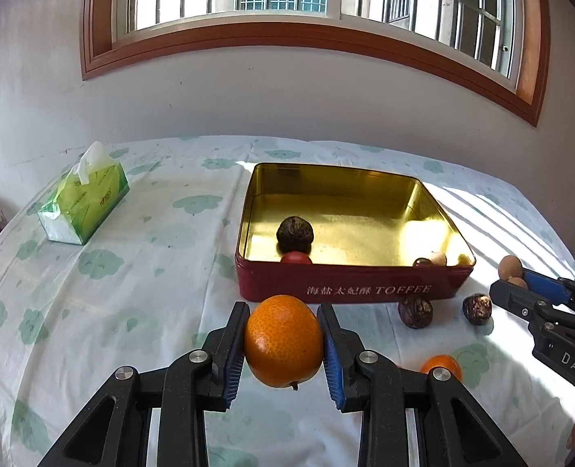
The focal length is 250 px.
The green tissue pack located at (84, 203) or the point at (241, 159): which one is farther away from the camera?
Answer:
The point at (241, 159).
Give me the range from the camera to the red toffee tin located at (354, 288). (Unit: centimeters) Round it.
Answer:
About 20 centimeters.
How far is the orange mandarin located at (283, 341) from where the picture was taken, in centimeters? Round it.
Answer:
About 9 centimeters.
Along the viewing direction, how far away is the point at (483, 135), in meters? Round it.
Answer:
About 0.57 meters.
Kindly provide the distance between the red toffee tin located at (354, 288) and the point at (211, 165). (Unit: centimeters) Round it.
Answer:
About 33 centimeters.
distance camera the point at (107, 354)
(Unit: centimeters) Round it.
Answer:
About 15 centimeters.
